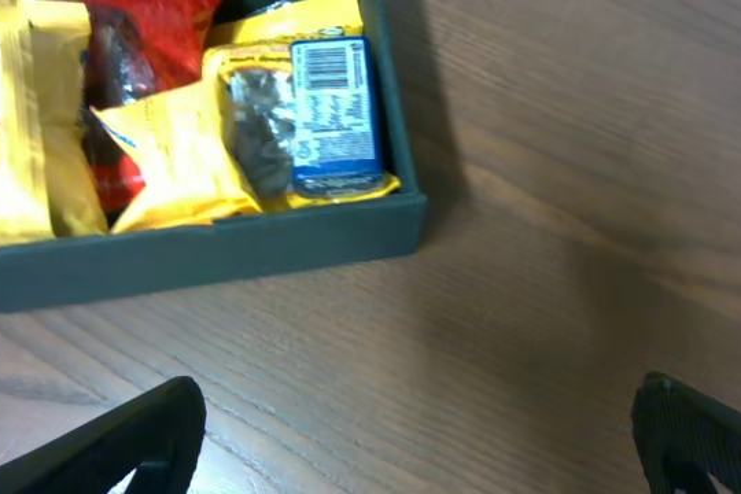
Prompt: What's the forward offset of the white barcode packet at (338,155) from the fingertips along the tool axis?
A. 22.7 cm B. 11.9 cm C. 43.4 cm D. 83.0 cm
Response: B. 11.9 cm

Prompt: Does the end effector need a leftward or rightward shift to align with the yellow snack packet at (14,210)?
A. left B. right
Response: A. left

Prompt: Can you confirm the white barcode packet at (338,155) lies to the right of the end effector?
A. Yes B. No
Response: B. No

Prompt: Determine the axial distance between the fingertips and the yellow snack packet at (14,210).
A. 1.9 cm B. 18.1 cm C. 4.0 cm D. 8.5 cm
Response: D. 8.5 cm

